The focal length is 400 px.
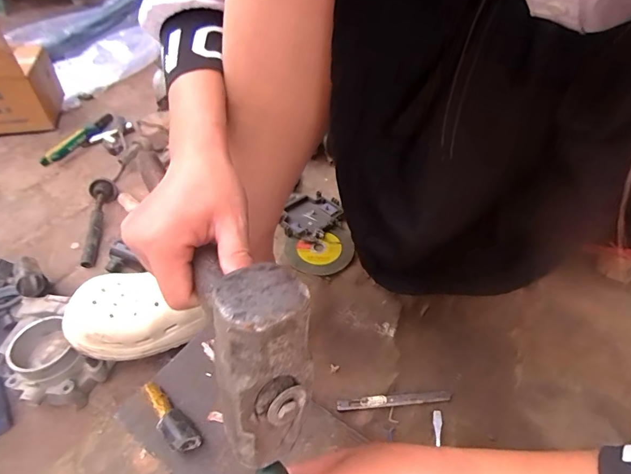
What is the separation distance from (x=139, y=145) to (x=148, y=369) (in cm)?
45.2

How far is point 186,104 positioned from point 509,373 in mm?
438

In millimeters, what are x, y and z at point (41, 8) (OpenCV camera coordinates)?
(-963, -803, 1427)

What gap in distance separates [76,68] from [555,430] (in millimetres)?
1214

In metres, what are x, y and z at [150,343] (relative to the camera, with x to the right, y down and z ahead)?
(-0.182, 0.118, 0.449)

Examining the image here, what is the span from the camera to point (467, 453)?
0.22 metres

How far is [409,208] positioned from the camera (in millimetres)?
360

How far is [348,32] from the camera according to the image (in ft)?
0.85

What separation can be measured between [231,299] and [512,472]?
0.555ft

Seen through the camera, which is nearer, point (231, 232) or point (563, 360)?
point (231, 232)

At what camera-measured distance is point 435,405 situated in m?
0.43

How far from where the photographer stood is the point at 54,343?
0.46 meters

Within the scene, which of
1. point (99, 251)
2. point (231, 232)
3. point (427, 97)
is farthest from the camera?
point (99, 251)

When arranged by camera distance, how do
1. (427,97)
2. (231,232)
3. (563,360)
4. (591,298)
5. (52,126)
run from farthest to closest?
(52,126) → (591,298) → (563,360) → (427,97) → (231,232)

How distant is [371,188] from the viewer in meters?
0.36

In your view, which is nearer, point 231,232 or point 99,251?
point 231,232

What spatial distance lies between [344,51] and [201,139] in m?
0.12

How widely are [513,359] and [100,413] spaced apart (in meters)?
0.47

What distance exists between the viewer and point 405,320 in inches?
20.29

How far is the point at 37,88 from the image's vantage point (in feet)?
2.71

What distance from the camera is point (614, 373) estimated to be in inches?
17.46

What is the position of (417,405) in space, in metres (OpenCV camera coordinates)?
(0.111, 0.183, 0.433)
